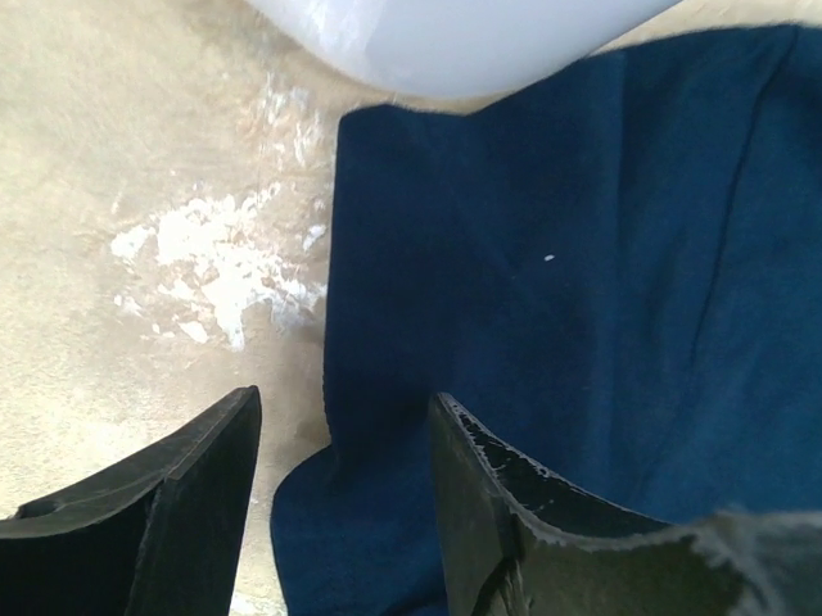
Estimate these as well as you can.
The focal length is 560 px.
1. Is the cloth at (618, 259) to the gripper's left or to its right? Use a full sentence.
To grasp the cloth, the jaws have to slide right.
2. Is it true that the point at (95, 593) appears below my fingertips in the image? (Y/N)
Y.
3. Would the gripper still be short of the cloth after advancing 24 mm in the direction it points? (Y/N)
Y.
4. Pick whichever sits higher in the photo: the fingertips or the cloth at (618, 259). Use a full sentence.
The cloth at (618, 259) is higher in the photo.
